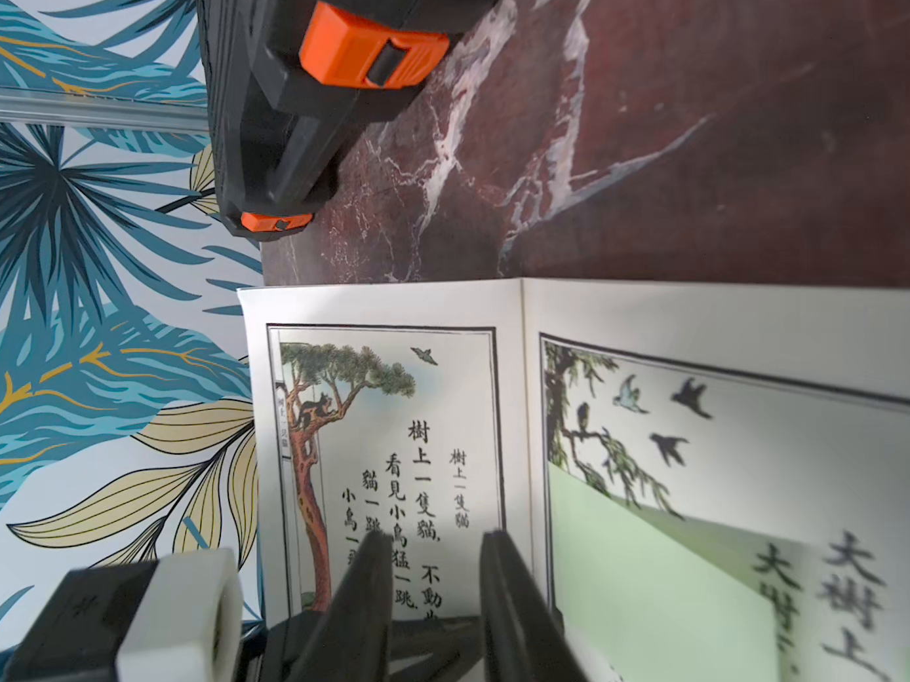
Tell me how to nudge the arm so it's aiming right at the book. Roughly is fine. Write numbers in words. Right by seven centimetres, up by one centimetre.
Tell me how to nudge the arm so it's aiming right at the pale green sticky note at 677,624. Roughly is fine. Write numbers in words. Right by six centimetres, down by four centimetres.
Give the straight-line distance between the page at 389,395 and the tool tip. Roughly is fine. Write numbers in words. Nine centimetres.
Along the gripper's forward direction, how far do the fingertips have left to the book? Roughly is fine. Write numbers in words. One centimetre.
